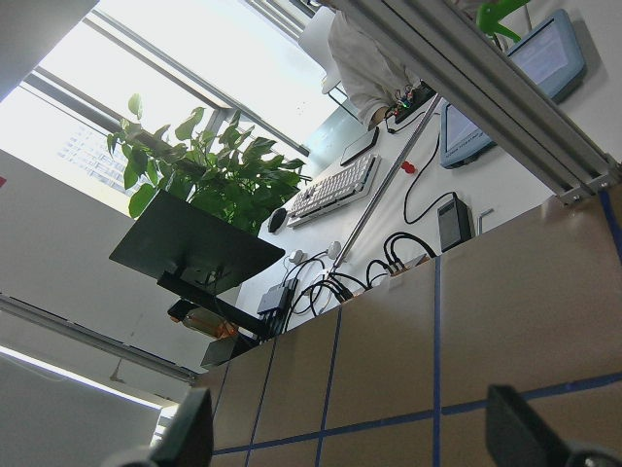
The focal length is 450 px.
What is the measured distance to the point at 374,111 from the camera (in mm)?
1645

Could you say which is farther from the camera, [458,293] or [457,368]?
[458,293]

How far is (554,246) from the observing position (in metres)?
0.529

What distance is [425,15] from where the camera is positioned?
39.1cm

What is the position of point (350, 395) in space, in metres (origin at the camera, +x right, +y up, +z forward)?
(0.058, -0.253, 0.707)

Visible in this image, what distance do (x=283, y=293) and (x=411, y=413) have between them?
0.707 m

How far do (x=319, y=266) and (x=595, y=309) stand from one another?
2.624ft

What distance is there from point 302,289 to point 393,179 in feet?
1.326

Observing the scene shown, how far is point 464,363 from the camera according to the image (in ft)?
1.823

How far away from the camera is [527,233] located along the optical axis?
57.3cm

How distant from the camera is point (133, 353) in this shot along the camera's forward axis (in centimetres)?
129.4

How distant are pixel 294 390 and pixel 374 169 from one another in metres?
0.613

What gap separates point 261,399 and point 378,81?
114.7 centimetres

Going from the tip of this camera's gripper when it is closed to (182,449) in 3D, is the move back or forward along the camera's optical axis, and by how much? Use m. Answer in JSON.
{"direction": "back", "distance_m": 0.047}

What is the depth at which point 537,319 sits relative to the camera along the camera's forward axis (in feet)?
1.644

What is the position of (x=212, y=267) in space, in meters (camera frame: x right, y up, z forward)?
(-0.261, -0.087, 1.171)

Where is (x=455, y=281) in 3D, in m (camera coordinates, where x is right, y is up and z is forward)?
(0.201, -0.068, 0.638)

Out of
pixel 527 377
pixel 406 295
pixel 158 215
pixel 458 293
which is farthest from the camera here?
pixel 158 215

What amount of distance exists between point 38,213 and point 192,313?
1.521 meters

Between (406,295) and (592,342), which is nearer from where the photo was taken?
(592,342)

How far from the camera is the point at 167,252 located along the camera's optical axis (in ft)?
3.778

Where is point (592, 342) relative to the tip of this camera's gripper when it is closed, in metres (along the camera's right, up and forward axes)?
(0.260, -0.049, 0.278)

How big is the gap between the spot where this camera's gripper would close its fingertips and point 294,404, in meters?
0.718

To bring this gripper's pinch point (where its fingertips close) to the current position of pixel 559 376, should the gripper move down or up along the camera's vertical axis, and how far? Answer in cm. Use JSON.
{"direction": "down", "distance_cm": 8.4}

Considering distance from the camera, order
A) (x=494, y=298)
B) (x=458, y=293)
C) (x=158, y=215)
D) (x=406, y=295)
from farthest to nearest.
(x=158, y=215) → (x=406, y=295) → (x=458, y=293) → (x=494, y=298)

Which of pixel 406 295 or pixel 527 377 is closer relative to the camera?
pixel 527 377

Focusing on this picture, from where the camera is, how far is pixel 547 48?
31.40 inches
